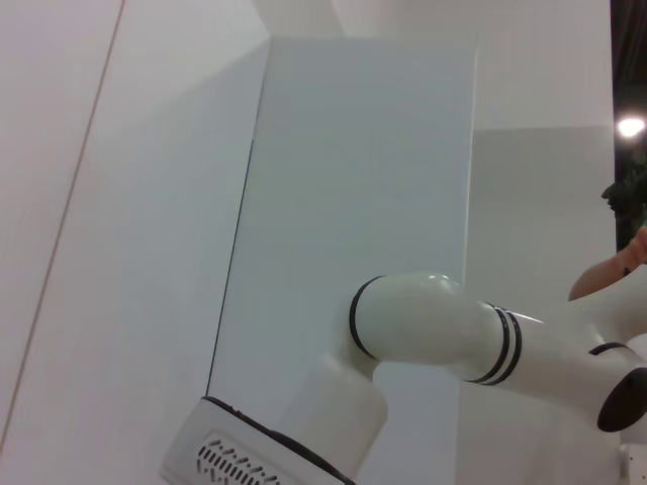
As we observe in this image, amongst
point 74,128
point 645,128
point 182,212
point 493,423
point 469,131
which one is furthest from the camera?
point 645,128

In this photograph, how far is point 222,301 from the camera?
3.405 feet

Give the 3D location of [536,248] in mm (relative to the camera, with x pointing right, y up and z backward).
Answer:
(679, -9, -1918)

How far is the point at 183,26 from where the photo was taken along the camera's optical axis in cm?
89.4

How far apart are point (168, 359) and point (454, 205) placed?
0.519m

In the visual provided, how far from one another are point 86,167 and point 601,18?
196.8cm

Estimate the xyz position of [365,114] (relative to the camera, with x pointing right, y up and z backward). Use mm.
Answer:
(87, 235, -1108)

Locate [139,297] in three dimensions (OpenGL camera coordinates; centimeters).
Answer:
(-23.2, -6.9, -80.8)

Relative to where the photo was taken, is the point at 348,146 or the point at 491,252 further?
the point at 491,252

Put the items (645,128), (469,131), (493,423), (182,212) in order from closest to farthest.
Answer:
(182,212) → (469,131) → (493,423) → (645,128)

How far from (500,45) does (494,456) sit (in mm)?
1377

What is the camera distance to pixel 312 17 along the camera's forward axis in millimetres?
1482

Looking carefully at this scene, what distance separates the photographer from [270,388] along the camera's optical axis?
0.988 meters

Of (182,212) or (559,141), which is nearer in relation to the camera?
(182,212)

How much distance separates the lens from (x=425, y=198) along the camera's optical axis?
104.1 cm

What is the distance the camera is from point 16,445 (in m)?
0.620

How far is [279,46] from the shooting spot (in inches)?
46.53

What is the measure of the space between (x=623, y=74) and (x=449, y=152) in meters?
3.969

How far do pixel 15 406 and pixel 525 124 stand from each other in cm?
183.4

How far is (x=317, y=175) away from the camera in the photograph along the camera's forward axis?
42.68 inches

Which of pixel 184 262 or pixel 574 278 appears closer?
pixel 184 262

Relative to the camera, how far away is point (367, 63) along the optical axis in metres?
1.142

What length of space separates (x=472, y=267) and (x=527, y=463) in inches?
23.47
